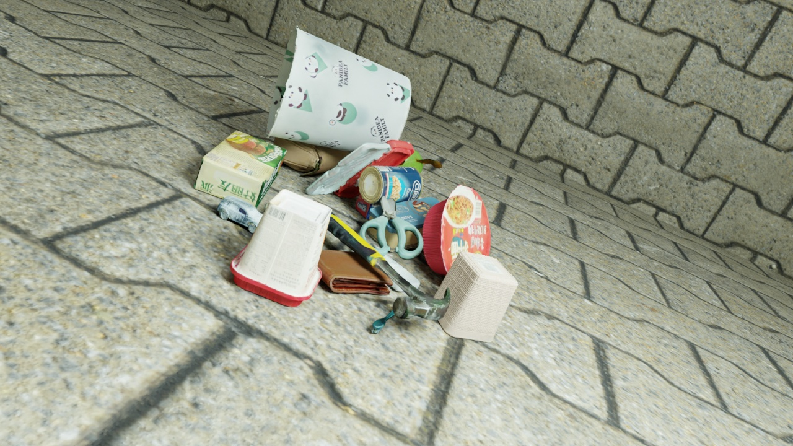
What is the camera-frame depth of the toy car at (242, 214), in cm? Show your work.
Edges: (219, 202), (259, 222)
Physical size across the view ≈ 7.2 cm
Size in the image = √((259 - 219)² + (222 - 202)²) = 45 px
Focal length ≈ 570 px
Distance from the camera = focal length × physical size / size in the image = 570 × 7.2 / 45 = 91.2 cm
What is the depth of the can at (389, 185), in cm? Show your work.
Edges: (358, 184), (422, 184)
Physical size across the view ≈ 12.9 cm
Size in the image = 422 - 358 = 64 px
Distance from the camera = focal length × physical size / size in the image = 570 × 12.9 / 64 = 114.9 cm
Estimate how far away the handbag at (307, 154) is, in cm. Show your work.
Edges: (273, 141), (347, 155)
Physical size across the view ≈ 17.3 cm
Size in the image = √((347 - 273)² + (155 - 141)²) = 75 px
Distance from the camera = focal length × physical size / size in the image = 570 × 17.3 / 75 = 131.5 cm
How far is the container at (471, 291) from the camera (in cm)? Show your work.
Edges: (491, 257), (454, 337)
Physical size across the view ≈ 13.9 cm
Size in the image = √((491 - 454)² + (337 - 257)²) = 88 px
Distance from the camera = focal length × physical size / size in the image = 570 × 13.9 / 88 = 90.0 cm
